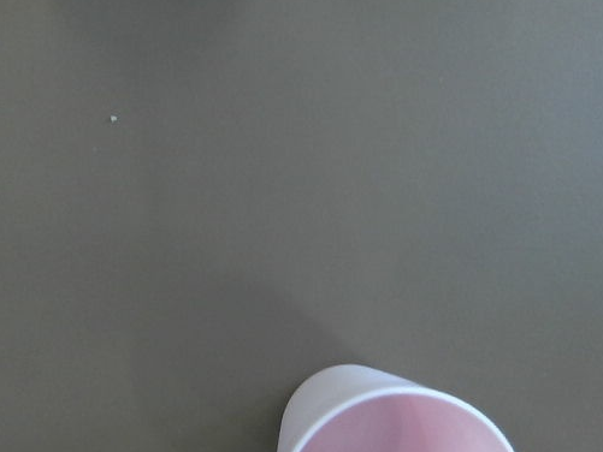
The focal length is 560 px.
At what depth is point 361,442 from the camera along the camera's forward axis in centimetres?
24.1

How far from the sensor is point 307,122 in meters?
0.246

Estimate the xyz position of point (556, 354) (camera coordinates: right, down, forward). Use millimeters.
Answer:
(116, 58, 257)

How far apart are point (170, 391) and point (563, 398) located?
0.177 m

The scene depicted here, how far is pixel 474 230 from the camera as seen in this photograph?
0.253m

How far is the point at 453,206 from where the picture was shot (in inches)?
9.91

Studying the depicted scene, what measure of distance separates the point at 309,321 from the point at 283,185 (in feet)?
0.199

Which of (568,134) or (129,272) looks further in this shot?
(568,134)

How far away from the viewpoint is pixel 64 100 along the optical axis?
237 mm

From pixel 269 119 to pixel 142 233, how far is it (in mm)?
74

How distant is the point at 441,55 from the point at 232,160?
10.4cm

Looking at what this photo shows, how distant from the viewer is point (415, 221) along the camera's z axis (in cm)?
25.0

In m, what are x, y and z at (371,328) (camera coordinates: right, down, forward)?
(0.031, 0.045, 0.247)

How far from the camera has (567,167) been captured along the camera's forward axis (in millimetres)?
258

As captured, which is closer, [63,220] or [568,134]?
[63,220]

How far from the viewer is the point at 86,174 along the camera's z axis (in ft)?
0.778

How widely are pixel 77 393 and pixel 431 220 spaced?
171 mm

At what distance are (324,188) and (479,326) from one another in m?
0.094

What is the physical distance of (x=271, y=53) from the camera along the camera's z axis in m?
0.246

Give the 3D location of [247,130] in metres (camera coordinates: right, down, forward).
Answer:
(-0.024, -0.042, 0.244)

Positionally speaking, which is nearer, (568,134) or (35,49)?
(35,49)
